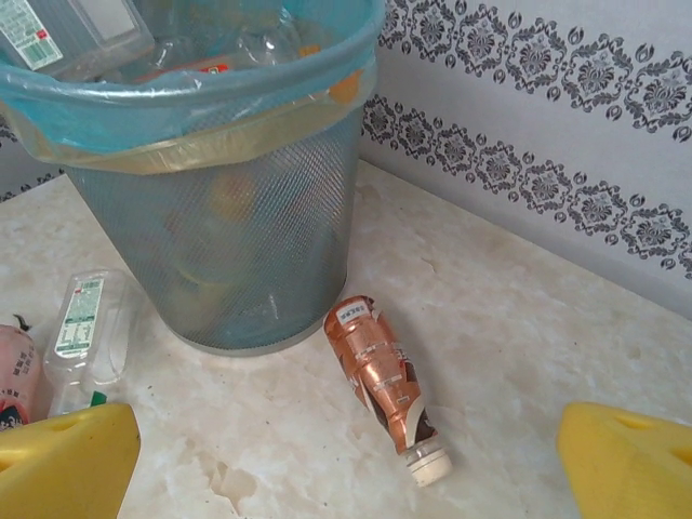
Q1. How far away from the viewer does pixel (x=426, y=143) sit? Answer in a sentence.
A1. The depth is 56.6 cm.

Q2. Point to the bin, then give the depth in cm.
A2. (x=238, y=216), 29.0 cm

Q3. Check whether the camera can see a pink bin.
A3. No.

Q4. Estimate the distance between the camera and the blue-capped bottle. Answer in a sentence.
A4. I don't see the blue-capped bottle anywhere in the frame.

Q5. What's the z-distance of pixel (x=644, y=347) from the camera? Answer in a sentence.
A5. It's 43.3 cm away.

Q6. Point to the brown bottle, then give the depth in cm.
A6. (x=384, y=378), 35.2 cm

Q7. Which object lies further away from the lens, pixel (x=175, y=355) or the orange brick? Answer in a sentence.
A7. I'd need a view that shows the orange brick, and this one doesn't.

